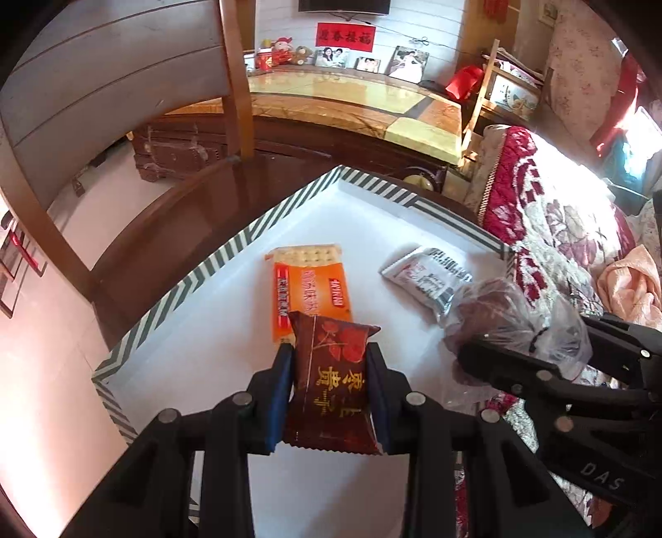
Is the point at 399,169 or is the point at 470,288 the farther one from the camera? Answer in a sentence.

I think the point at 399,169.

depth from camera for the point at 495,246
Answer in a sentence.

It's 22.2 centimetres away.

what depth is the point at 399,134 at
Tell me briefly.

Roughly 43.1 centimetres.

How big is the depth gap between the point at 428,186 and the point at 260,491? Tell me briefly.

Roughly 38.3 centimetres farther from the camera.

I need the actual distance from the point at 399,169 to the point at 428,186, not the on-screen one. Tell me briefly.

Just about 7.7 centimetres.

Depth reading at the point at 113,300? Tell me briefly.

Maybe 19.3 centimetres.

